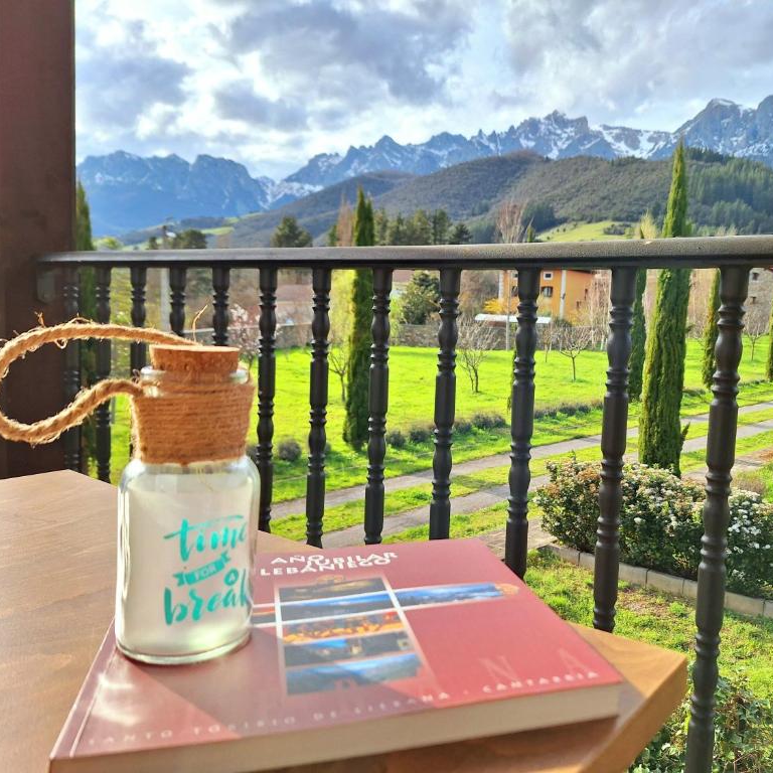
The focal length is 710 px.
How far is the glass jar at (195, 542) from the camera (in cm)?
43.8
